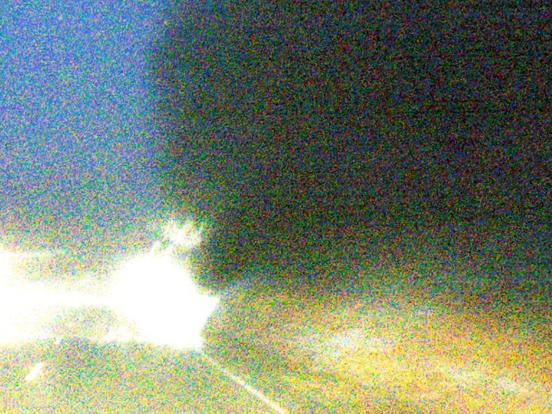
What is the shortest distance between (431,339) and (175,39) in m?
17.7

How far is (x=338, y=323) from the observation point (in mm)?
25041

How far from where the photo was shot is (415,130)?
87.1 feet

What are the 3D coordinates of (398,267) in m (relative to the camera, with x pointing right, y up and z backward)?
(2.51, -1.21, -26.40)

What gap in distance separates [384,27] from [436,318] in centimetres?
916

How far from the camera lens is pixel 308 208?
44523 millimetres

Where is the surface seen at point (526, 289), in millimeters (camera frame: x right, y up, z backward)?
(3348, -1070, -17296)

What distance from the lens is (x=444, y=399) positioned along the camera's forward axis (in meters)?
14.9

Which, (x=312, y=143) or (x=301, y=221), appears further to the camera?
(x=301, y=221)

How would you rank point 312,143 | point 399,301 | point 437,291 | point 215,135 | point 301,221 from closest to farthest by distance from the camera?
point 437,291 → point 399,301 → point 312,143 → point 301,221 → point 215,135

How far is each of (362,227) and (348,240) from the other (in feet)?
3.22

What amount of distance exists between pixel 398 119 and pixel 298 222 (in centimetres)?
1816

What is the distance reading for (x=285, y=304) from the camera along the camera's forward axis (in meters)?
36.7

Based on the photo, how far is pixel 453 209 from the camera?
24729 mm

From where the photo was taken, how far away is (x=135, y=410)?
50.0 ft

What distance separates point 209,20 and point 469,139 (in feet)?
28.7

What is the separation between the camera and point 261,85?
40208 mm

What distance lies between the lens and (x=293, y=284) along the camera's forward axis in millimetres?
40257

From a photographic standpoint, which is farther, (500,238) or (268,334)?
(268,334)

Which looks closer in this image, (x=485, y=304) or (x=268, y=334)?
(x=485, y=304)

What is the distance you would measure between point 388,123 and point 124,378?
15.7 m

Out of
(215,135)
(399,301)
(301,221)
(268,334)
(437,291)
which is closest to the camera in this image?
(437,291)

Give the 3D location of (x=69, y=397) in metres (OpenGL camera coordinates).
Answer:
(-2.77, -2.44, -16.62)
